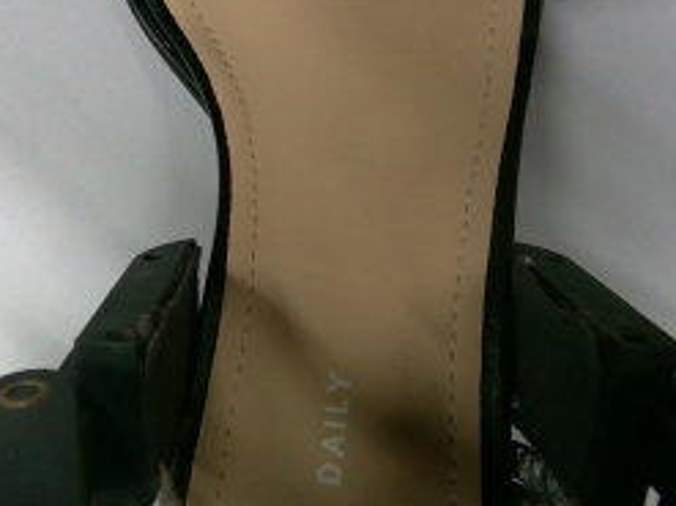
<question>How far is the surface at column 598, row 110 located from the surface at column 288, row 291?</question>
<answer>The surface at column 598, row 110 and the surface at column 288, row 291 sit about 8.6 centimeters from each other.</answer>
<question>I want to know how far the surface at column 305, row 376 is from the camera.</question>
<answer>The surface at column 305, row 376 has a depth from the camera of 7.7 centimeters.</answer>
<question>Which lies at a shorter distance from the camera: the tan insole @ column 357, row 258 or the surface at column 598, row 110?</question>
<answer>Of the tan insole @ column 357, row 258 and the surface at column 598, row 110, the one in front from the camera's view is the tan insole @ column 357, row 258.</answer>
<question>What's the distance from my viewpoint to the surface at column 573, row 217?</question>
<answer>The surface at column 573, row 217 is at a depth of 13.1 centimeters.</answer>
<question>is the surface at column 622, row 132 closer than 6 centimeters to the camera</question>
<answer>No</answer>
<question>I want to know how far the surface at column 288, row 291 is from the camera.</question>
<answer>The camera is separated from the surface at column 288, row 291 by 7.9 centimeters.</answer>
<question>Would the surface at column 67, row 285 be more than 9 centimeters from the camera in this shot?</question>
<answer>Yes</answer>
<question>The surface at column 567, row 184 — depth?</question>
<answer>The surface at column 567, row 184 has a depth from the camera of 13.0 centimeters.</answer>
